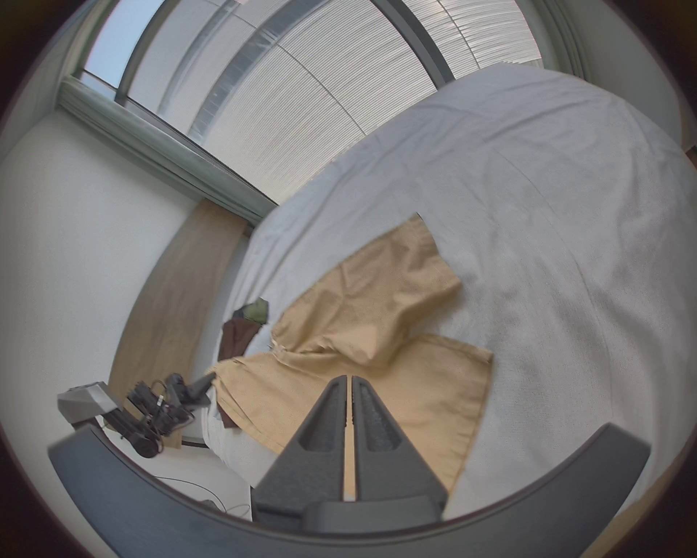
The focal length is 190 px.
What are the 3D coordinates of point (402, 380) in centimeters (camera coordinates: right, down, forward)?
(7.7, 14.1, 23.8)

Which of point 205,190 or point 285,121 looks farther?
point 205,190

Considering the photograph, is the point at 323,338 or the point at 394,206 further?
the point at 394,206

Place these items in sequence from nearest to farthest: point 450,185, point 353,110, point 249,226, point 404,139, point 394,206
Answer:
point 450,185 → point 394,206 → point 404,139 → point 353,110 → point 249,226

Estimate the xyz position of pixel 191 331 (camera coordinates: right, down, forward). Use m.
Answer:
(-0.826, 0.275, 0.799)

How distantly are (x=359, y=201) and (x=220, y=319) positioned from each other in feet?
3.24

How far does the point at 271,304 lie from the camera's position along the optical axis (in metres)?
0.61

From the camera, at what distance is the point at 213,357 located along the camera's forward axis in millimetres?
800

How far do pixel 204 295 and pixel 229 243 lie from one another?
42.5 centimetres

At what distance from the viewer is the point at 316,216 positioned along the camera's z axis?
68.2cm

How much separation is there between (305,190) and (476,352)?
3.401ft

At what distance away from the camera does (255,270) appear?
2.864 feet

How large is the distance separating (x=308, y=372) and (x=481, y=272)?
338 mm

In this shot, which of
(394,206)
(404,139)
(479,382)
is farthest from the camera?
(404,139)

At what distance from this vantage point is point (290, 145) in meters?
0.99

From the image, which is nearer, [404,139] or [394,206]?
[394,206]

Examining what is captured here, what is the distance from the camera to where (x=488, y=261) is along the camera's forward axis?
0.747 feet

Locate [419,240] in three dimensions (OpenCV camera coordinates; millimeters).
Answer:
(121, -65, 298)

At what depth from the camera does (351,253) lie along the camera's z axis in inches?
17.38

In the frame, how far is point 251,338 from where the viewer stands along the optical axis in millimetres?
541

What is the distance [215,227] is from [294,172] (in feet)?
2.21

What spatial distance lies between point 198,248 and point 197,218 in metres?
0.24

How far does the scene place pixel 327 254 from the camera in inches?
20.21
